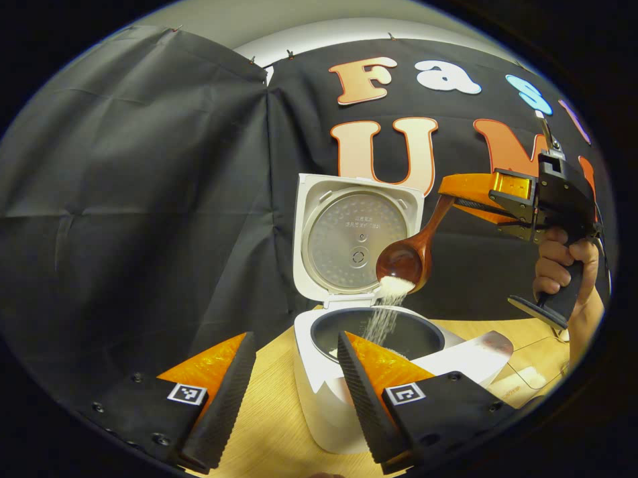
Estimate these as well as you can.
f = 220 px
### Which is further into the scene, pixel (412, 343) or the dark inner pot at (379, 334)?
The dark inner pot at (379, 334).

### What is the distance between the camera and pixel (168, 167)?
Around 0.430m.

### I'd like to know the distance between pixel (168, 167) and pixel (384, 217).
Around 0.536m.

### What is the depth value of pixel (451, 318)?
Around 0.553m.

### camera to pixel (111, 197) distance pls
Around 0.303m.

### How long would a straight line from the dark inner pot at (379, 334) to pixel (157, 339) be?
Around 0.587m.

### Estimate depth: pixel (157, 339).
Around 0.416m.

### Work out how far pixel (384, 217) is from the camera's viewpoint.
Around 0.374m.

